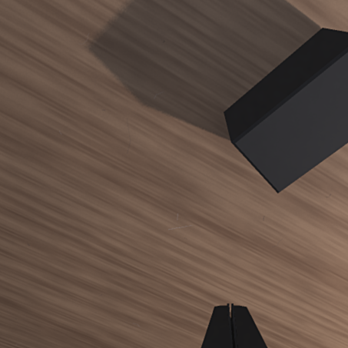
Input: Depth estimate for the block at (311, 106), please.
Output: 6.1 inches
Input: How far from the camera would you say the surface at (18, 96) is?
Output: 8.7 inches
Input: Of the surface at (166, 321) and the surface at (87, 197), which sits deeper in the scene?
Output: the surface at (166, 321)
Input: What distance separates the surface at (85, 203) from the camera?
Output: 9.9 inches
